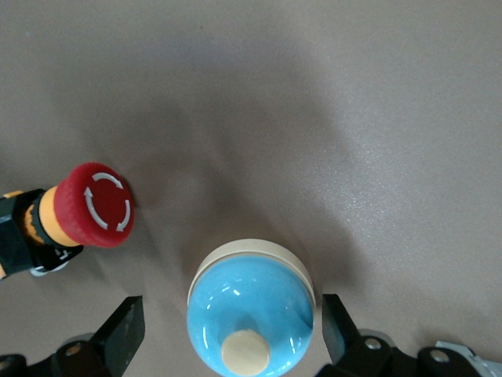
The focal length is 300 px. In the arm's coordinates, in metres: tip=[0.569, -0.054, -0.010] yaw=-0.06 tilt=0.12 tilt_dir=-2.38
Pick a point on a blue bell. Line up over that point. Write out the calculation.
Blue bell: pixel (251, 310)
Going straight down, the gripper lands at: (232, 300)
Gap right in the image: about 0.013 m
Gap up in the image: about 0.019 m (as if seen from straight overhead; perspective puts the point's pixel below the landing spot)
Image right, in the arm's axes = (cos(yaw), sin(yaw)) = (cos(-0.06), sin(-0.06)) = (0.998, -0.060)
Image up, in the arm's axes = (-sin(yaw), cos(yaw)) = (0.060, 0.998)
Move = gap right * image right + gap up * image up = 0.013 * (0.998, -0.060) + 0.019 * (0.060, 0.998) = (0.014, 0.018) m
Goal = tip + move = (0.569, -0.054) + (0.014, 0.018) = (0.583, -0.036) m
Distance to move = sqrt(0.014^2 + 0.018^2) = 0.023 m
Lined up already (within 0.02 m)? 0.023 >= 0.02, so no
